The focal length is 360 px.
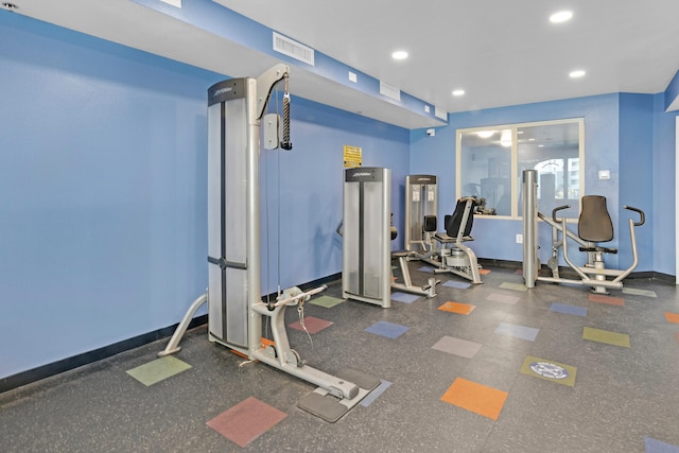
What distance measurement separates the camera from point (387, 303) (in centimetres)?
386

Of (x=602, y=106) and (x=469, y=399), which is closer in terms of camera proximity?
(x=469, y=399)

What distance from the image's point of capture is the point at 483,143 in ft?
20.3

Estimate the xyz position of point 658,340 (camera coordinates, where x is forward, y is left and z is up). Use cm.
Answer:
(294, -257, -92)

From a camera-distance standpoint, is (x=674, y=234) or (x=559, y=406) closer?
(x=559, y=406)

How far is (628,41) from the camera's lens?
10.8 ft

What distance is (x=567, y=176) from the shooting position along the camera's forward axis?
542cm

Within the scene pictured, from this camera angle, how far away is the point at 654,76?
13.8 ft

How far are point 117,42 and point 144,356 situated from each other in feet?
7.66

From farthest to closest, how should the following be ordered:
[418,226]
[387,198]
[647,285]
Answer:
[418,226]
[647,285]
[387,198]

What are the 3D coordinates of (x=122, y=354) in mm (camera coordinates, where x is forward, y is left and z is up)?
(2721, 1623, -960)

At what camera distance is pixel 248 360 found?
2613 millimetres

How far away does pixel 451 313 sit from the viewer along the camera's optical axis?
3656 millimetres

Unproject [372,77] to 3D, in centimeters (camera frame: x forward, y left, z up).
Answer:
(436, -40, 178)

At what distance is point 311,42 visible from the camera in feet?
10.9

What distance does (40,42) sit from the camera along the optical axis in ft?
7.67

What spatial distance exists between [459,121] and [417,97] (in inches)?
52.3

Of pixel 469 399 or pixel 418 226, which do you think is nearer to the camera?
pixel 469 399

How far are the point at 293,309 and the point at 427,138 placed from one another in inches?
167

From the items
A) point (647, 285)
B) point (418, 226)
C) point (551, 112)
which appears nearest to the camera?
point (647, 285)

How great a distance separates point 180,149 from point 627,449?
348 centimetres

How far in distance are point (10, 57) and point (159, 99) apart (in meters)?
0.92

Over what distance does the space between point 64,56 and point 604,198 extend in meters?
5.79
